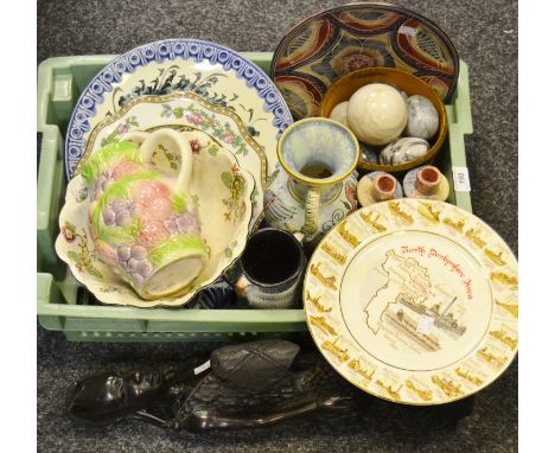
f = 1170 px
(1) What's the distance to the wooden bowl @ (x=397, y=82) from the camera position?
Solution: About 1.637 meters
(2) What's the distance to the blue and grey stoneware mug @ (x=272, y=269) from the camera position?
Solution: About 1.540 meters
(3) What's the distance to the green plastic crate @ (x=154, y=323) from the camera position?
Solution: About 1.550 meters
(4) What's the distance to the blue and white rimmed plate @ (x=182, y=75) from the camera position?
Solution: About 1.632 meters
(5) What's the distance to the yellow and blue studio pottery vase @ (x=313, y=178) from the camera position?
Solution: About 1.441 meters
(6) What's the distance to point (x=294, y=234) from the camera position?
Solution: About 1.534 meters
